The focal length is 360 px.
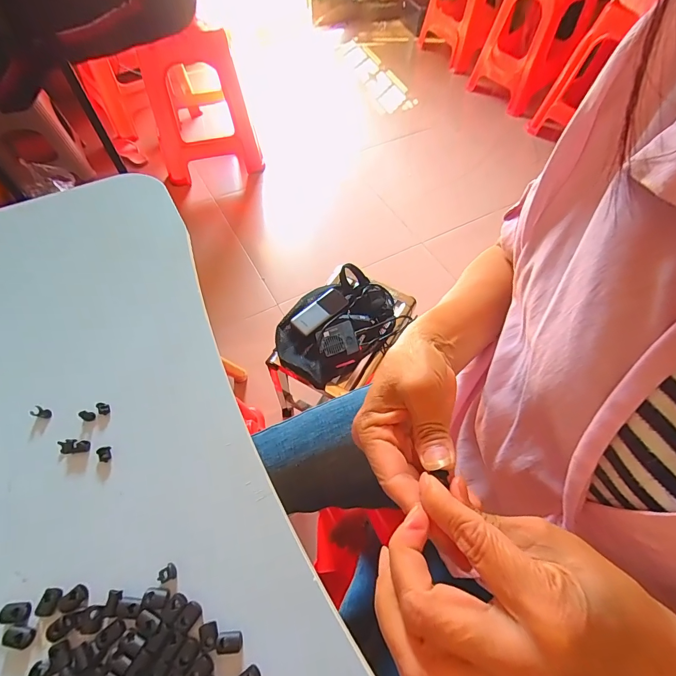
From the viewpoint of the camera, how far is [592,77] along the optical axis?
1.41 meters

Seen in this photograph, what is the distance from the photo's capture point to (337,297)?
30.64 inches

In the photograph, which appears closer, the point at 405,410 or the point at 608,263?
the point at 608,263

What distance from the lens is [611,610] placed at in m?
0.14

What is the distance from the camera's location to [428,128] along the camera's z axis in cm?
164.3

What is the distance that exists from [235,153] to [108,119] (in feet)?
1.89

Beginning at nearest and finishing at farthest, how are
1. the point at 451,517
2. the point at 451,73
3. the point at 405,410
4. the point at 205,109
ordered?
the point at 451,517, the point at 405,410, the point at 205,109, the point at 451,73

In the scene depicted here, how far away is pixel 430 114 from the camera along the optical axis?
1.67 metres

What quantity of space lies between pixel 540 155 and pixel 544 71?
0.41 metres

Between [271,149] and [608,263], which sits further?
[271,149]

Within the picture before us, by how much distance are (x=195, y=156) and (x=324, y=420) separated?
1310mm

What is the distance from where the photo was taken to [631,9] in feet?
3.93

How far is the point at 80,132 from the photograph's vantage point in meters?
1.44

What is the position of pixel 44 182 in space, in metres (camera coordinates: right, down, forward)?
(-0.989, -0.519, 1.226)

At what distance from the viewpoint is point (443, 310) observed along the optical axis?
30.4 centimetres

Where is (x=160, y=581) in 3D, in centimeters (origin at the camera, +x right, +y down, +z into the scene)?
(-11.9, 16.5, 23.7)

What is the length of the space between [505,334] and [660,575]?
0.567 ft

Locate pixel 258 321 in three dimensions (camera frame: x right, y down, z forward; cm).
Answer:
(-25.0, -4.6, 112.7)

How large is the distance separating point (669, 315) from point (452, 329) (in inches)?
5.43

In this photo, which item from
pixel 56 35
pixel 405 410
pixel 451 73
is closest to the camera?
pixel 405 410

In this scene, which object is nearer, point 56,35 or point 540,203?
point 540,203

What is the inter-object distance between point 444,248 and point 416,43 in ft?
4.29

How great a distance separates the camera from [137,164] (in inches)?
57.04
